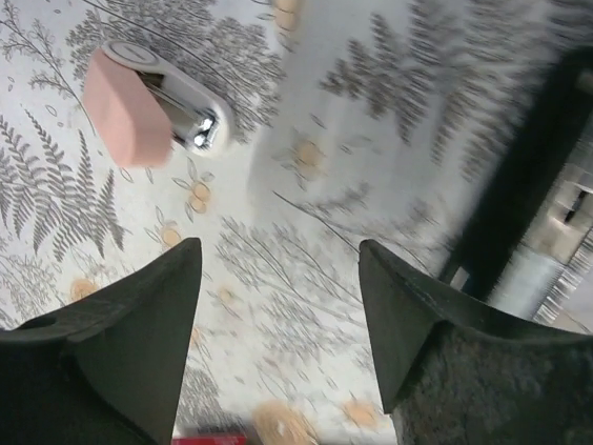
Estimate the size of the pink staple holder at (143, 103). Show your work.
Actual size ≈ 5.9 cm
Edge pixels: (87, 75), (206, 156)
Apparent size = √((206 − 87)² + (156 − 75)²) = 144 px
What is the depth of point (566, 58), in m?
0.125
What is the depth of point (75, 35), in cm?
20.5
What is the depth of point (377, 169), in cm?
16.2
